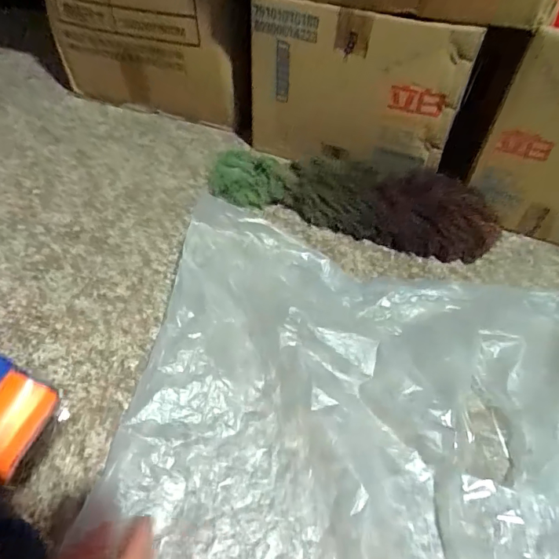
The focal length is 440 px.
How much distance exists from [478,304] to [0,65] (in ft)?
3.55

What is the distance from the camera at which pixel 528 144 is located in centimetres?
54.9

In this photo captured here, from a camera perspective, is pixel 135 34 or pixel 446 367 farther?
pixel 135 34

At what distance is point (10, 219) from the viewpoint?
0.63 meters

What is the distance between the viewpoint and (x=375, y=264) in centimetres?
59.4

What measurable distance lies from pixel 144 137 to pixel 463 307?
1.994 ft

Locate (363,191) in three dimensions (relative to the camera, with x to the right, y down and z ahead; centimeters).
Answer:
(11.7, -12.2, 60.6)

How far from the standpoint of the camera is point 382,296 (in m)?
0.53

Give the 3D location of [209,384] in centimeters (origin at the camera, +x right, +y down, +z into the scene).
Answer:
(-6.9, 10.3, 43.2)

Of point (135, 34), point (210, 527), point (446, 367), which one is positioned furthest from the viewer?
point (135, 34)

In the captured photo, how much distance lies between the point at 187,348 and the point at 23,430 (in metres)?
0.18

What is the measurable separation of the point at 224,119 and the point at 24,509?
66.6 cm

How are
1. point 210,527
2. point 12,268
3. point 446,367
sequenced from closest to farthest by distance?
point 210,527, point 446,367, point 12,268

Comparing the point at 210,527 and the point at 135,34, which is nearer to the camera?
the point at 210,527

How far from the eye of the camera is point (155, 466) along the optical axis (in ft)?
1.29

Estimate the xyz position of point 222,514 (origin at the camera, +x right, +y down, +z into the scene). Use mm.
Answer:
(-49, 203, 378)

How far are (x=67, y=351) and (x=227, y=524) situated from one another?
255 millimetres

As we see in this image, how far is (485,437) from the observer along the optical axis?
1.423ft

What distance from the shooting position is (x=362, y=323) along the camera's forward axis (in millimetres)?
511

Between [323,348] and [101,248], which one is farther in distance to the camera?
[101,248]

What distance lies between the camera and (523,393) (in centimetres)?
44.4

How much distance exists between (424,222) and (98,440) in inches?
18.41

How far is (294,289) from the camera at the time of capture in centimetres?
50.7
